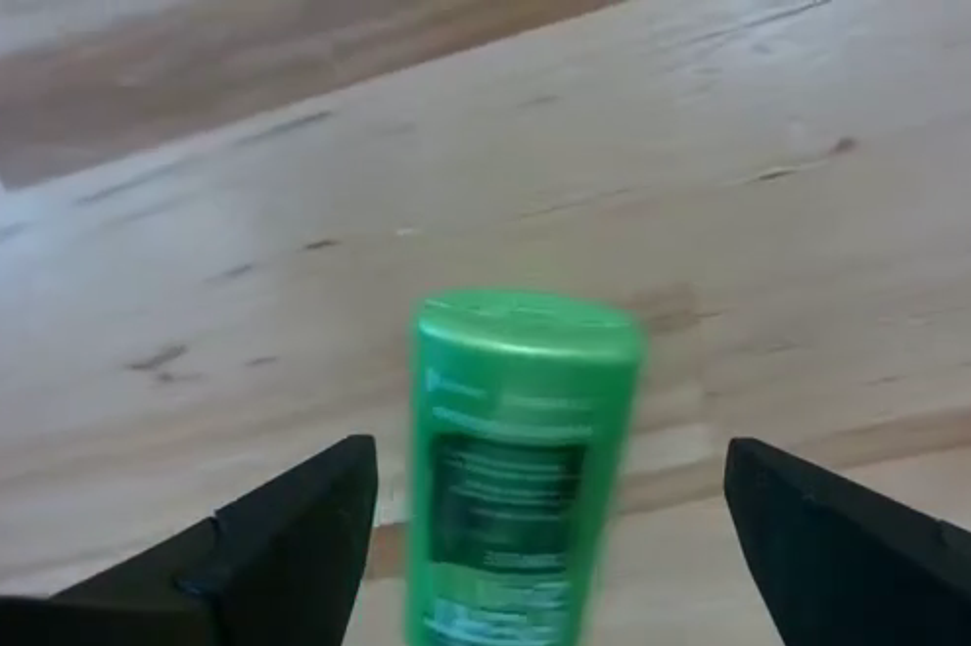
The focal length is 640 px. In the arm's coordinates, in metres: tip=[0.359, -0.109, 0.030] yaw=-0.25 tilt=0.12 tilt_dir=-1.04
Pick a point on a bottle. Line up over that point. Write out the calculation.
Bottle: at (529, 355)
Going straight down, the gripper lands at: (550, 468)
Offset right in the picture ≈ -0.005 m
Offset up in the picture ≈ 0.024 m
Picture right, in the arm's axes = (cos(yaw), sin(yaw)) = (cos(-0.25), sin(-0.25)) = (0.969, -0.247)
Picture up, in the arm's axes = (-sin(yaw), cos(yaw)) = (0.247, 0.969)
Move = offset right · picture right + offset up · picture up = -0.005 · (0.969, -0.247) + 0.024 · (0.247, 0.969) = (0.001, 0.024) m
Target = tip + move = (0.359, -0.109) + (0.001, 0.024) = (0.360, -0.085) m
Distance to move = √(0.001² + 0.024²) = 0.024 m
Lined up before the move (within 0.02 m)? 0.024 ≥ 0.02, so no
